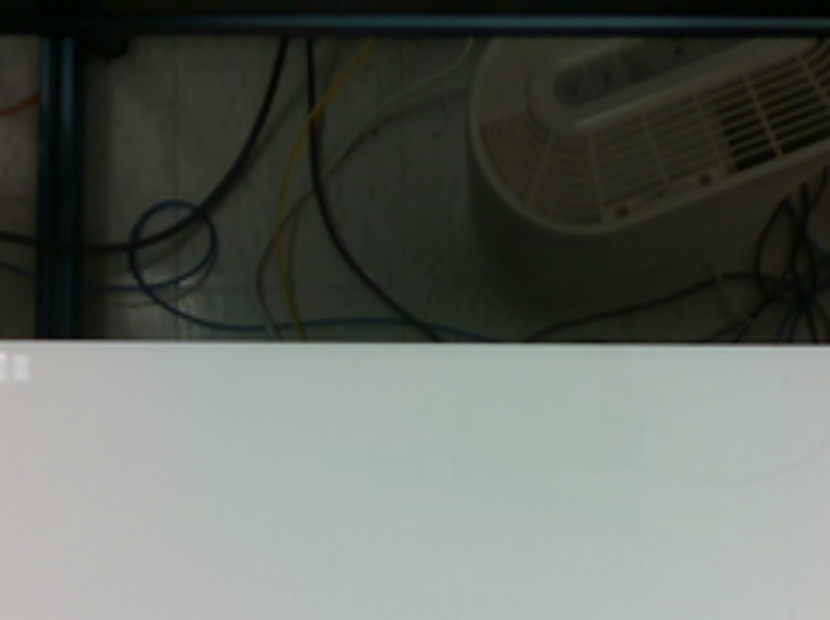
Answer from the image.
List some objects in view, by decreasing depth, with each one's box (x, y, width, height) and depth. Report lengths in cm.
1. white cable: [256, 39, 220, 234]; 143.6 cm
2. black cable: [305, 39, 136, 304]; 142.1 cm

